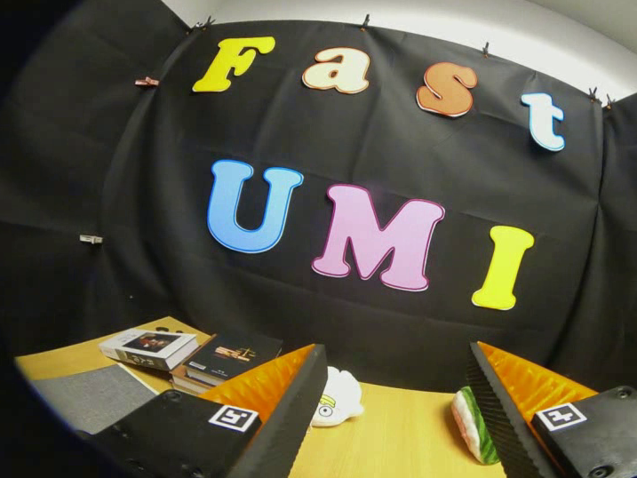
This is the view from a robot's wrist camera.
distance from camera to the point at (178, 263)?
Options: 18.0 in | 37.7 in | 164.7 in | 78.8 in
37.7 in
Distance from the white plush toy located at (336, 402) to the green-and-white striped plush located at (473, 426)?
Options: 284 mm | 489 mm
284 mm
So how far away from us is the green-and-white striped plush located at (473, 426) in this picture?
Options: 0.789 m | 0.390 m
0.390 m
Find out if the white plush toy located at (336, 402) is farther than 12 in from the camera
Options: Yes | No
Yes
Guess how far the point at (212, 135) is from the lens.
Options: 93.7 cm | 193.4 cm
93.7 cm
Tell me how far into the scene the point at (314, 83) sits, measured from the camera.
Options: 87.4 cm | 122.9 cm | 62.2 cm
87.4 cm
